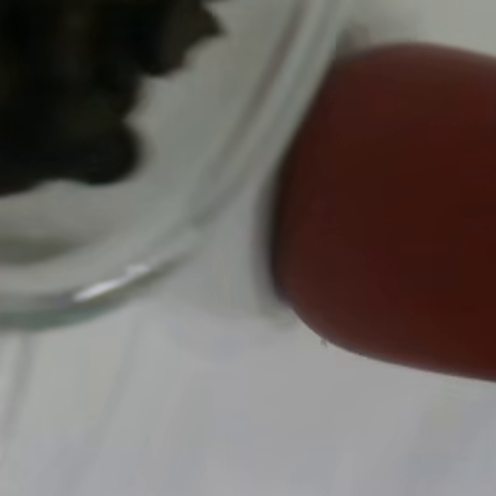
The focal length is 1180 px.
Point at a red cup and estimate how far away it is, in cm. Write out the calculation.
Pixel: (452, 205)
Opposite edges: (419, 366), (491, 58)
Apparent size = √((491 − 419)² + (366 − 58)²) = 316 px
True size ≈ 8.8 cm
Distance from the camera = focal length × true size / apparent size = 1180 × 8.8 / 316 = 32.9 cm
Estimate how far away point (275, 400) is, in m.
0.363
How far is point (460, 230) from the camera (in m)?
0.307
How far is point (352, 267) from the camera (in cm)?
31.9
